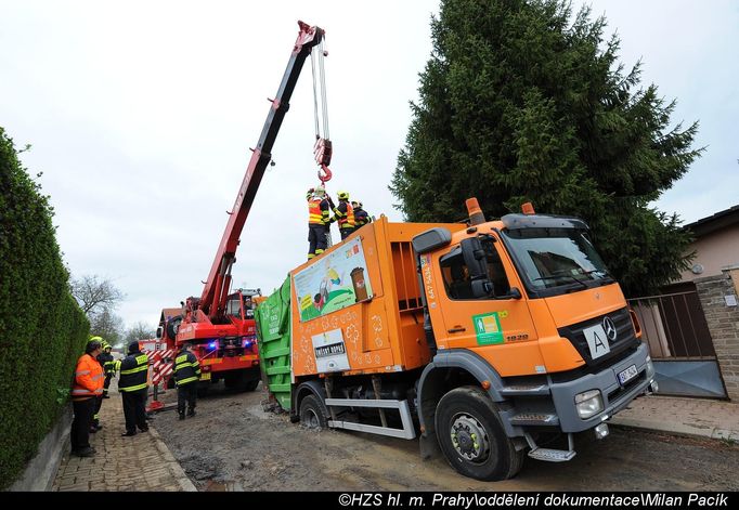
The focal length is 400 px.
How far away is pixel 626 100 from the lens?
7.48 m

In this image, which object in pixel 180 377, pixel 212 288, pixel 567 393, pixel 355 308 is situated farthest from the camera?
pixel 212 288

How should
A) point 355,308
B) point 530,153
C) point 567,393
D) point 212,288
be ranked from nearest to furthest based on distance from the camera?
point 567,393, point 355,308, point 530,153, point 212,288

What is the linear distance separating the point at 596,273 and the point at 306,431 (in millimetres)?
4774

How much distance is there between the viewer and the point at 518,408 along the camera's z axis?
354cm

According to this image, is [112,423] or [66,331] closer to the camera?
[66,331]

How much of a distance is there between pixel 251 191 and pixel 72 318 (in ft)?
14.0

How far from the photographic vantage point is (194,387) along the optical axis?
340 inches

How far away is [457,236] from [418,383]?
5.45 feet

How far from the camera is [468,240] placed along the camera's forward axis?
3.76m

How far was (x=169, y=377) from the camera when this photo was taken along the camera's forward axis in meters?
11.9

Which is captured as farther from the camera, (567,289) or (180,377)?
(180,377)

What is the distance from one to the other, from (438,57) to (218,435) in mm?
8591

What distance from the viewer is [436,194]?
26.7 ft

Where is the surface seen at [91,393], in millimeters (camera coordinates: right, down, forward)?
(-4184, 2088, 5984)

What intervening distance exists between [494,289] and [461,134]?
4735mm

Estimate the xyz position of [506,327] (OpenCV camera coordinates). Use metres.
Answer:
(1.25, 0.66, 3.62)

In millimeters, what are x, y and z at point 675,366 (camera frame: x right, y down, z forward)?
(4653, 1696, 6043)

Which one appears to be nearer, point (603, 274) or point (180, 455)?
point (603, 274)

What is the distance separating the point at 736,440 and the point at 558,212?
142 inches

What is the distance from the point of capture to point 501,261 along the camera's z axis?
3.74m

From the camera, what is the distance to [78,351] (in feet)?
27.9

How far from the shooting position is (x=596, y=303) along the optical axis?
3.76 meters
